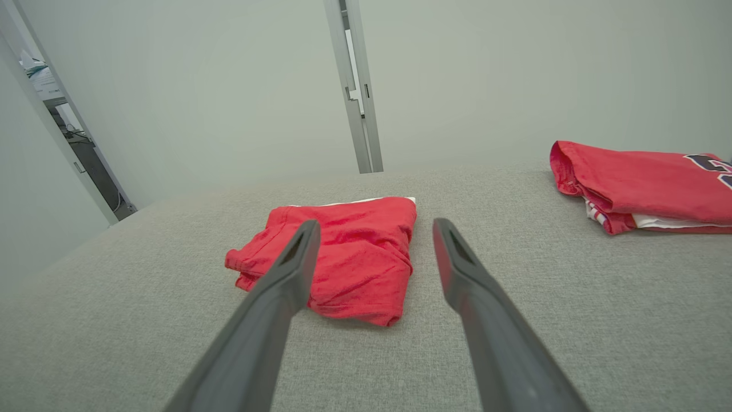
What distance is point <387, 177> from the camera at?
~0.514m.
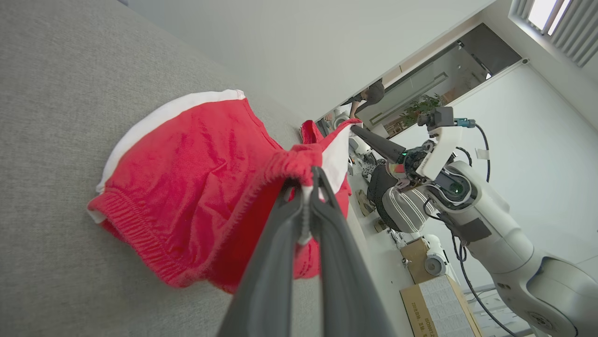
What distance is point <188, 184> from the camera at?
~0.220m.
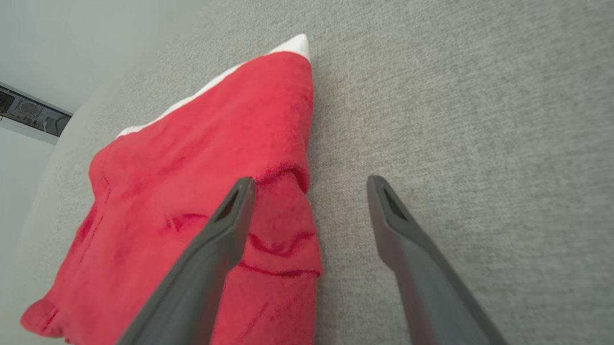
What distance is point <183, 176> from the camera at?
~0.144m.
